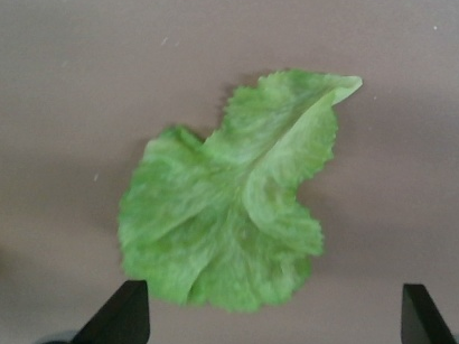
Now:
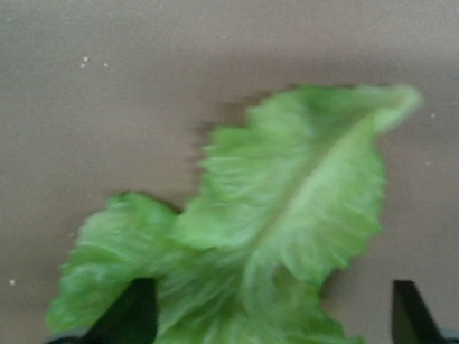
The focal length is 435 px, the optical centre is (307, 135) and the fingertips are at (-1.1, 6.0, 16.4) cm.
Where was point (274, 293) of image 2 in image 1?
[263, 197]
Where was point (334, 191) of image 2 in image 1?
[306, 133]
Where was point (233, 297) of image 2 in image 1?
[234, 202]
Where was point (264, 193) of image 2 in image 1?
[262, 132]
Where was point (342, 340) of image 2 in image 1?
[302, 229]
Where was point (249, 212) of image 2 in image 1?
[251, 143]
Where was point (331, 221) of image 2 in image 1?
[304, 151]
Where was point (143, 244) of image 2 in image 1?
[183, 158]
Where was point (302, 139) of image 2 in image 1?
[290, 102]
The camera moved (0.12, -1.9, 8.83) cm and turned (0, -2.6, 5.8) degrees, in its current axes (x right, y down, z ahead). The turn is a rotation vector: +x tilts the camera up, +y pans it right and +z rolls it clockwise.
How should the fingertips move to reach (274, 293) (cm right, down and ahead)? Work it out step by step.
In image 1: (263, 197)
Lens distortion: small
Without the rotation = (263, 197) rotated by (0, 2.6, -5.8) degrees = (289, 200)
Shift in y = 200 − 293 = -93 px
Pixels from centre = 200 − 135 = 65 px
Depth = (focal length × move down − pixels from centre × move ahead) / shift = (435 × (-1.9) − 65 × 8.83) / (-93) = (-826.5 − 573.95) / (-93) = -1400.45 / (-93) = 15.1 cm
Right of the camera = (x − centre x) × depth / focal length = (274 − 307) × 15.1 / 435 = -1.1 cm
Down from the camera = (y − centre y) × depth / focal length = (293 − 135) × 15.1 / 435 = 5.5 cm
From the fingertips = (right, down, depth) − fingertips = (-1.1, 5.5, 15.1) − (-1.1, 6.0, 16.4) = (0.0, -0.5, -1.3) cm
Between the fingers? yes
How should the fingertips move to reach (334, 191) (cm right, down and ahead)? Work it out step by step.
In image 1: (306, 133)
Lens distortion: small
Without the rotation = (306, 133) rotated by (0, 2.6, -5.8) degrees = (326, 132)
Shift in y = 132 − 191 = -59 px
Pixels from centre = 132 − 135 = -3 px
Depth = (focal length × move down − pixels from centre × move ahead) / shift = (435 × (-1.9) − (-3) × 8.83) / (-59) = (-826.5 − (-26.49)) / (-59) = -800.01 / (-59) = 13.6 cm
Right of the camera = (x − centre x) × depth / focal length = (334 − 307) × 13.6 / 435 = 0.8 cm
Down from the camera = (y − centre y) × depth / focal length = (191 − 135) × 13.6 / 435 = 1.8 cm
From the fingertips = (right, down, depth) − fingertips = (0.8, 1.8, 13.6) − (-1.1, 6.0, 16.4) = (1.9, -4.2, -2.8) cm
Between the fingers? no
